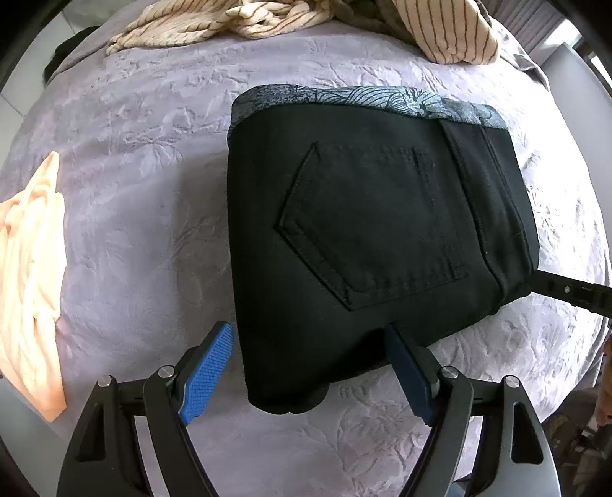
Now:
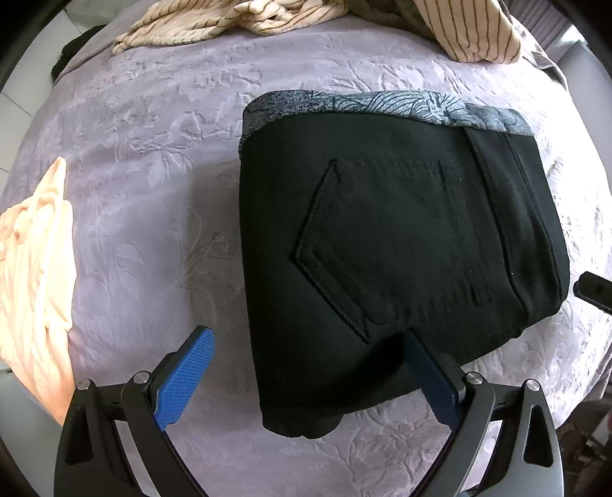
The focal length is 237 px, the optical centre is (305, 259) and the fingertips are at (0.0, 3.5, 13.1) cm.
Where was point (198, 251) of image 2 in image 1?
[186, 234]
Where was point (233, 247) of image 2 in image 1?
[219, 230]
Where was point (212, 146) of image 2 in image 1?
[202, 139]
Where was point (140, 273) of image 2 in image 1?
[129, 258]
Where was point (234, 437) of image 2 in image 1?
[218, 424]
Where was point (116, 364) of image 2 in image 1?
[103, 352]
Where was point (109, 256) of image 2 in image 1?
[100, 243]
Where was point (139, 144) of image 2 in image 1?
[132, 138]
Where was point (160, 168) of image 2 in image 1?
[151, 159]
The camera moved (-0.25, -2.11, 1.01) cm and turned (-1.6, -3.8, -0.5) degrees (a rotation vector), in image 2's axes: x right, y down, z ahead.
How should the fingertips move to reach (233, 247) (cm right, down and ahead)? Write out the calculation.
Match in image 1: (219, 230)
Lens distortion: small
With the camera's turn undone = (219, 230) rotated by (1.6, 3.8, 0.5) degrees = (236, 223)
Shift in y = 223 - 247 = -24 px
Pixels from centre = 223 - 259 = -36 px
Depth = (focal length × move down - pixels from centre × move ahead) / shift = (237 × (-2.11) - (-36) × 1.01) / (-24) = (-500.07 - (-36.36)) / (-24) = -463.71 / (-24) = 19.3 cm
Right of the camera ≈ -6.1 cm
Down from the camera ≈ -1.0 cm
Offset = (right, down, depth) - fingertips = (-6.1, -1.0, 19.3) - (0.0, 3.5, 13.1) = (-6.1, -4.5, 6.2) cm
Would the fingertips close on that exact spot? no
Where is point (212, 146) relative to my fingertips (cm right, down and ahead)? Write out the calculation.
Match in image 1: (202, 139)
Lens distortion: too large to triangulate
Estimated depth ≈ 19.6 cm
Right of the camera ≈ -8.9 cm
Down from the camera ≈ -10.8 cm
Offset = (right, down, depth) - fingertips = (-8.9, -10.8, 19.6) - (0.0, 3.5, 13.1) = (-8.9, -14.3, 6.5) cm
Would the fingertips close on that exact spot? no
